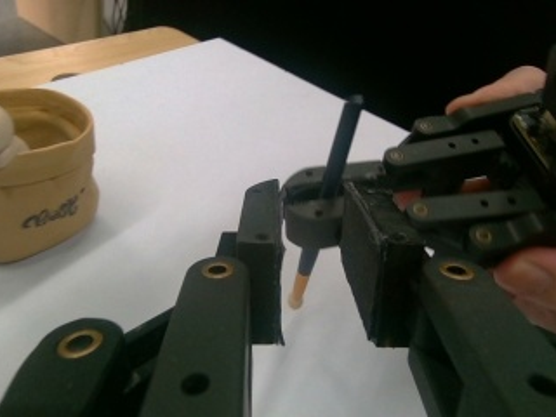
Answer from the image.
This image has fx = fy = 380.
Tell me: pixel (304,193) or the cup at (14,197), which is nearer the camera?
pixel (304,193)
what depth is pixel (330,291) at
Use centimeters. Round it.
28
Is pixel (273,259) further back in the scene than pixel (162,46)? True or false?
False
camera to pixel (332,285) distance pls
Use centimeters. Round it.
29
the depth at pixel (223,369) (centimeters)? Round it.
5
